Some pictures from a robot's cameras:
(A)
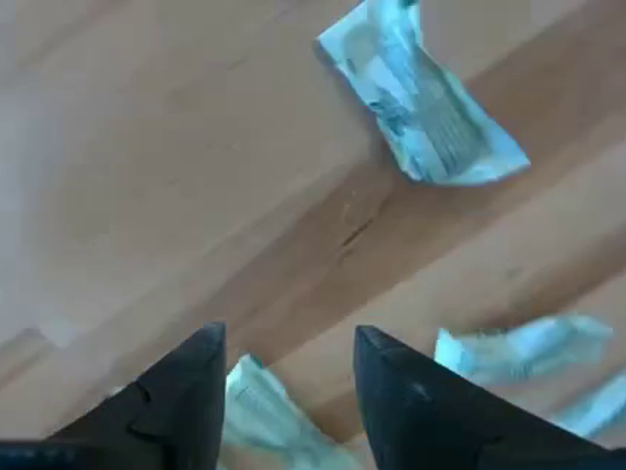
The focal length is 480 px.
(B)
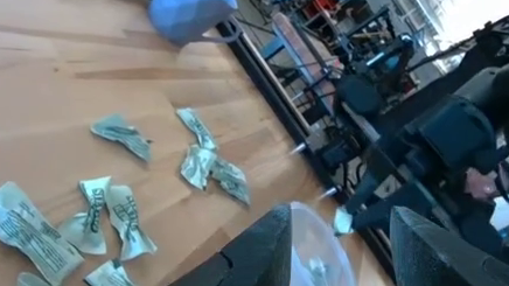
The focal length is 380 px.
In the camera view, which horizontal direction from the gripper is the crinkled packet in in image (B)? Left
